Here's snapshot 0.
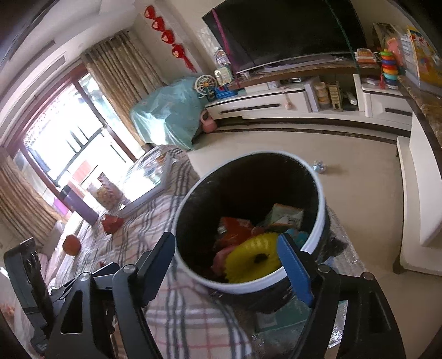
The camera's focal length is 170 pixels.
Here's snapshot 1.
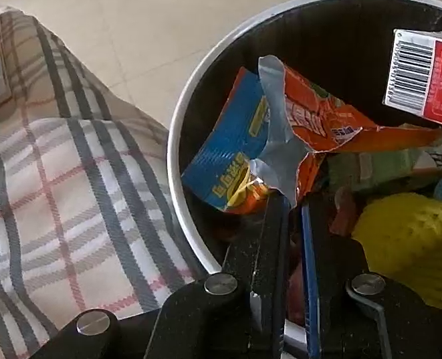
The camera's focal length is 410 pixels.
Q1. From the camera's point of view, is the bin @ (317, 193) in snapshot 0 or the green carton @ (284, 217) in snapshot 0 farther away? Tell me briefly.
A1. The green carton.

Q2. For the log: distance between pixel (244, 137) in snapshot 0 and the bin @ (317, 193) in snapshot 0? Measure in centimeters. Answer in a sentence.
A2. I'd say 138.1 centimeters.

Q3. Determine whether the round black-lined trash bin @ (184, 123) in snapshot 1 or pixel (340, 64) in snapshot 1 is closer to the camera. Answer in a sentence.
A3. That's the round black-lined trash bin @ (184, 123) in snapshot 1.

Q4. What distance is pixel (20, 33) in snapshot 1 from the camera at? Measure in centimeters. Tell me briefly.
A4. Maybe 29.3 centimeters.

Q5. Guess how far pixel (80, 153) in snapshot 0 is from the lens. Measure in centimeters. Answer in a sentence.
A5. The depth is 272.5 centimeters.

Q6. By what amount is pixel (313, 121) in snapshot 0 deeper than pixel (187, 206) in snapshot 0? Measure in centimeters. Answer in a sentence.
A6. My estimate is 80.7 centimeters.

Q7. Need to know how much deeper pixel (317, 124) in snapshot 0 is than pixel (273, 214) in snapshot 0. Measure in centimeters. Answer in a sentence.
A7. The gap is 81.6 centimeters.

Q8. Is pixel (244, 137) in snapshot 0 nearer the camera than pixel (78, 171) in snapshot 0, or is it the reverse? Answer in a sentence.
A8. The nearer one is pixel (244, 137) in snapshot 0.

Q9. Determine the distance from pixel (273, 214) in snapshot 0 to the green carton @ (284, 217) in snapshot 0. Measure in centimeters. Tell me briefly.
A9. Straight line: 1.8 centimeters.

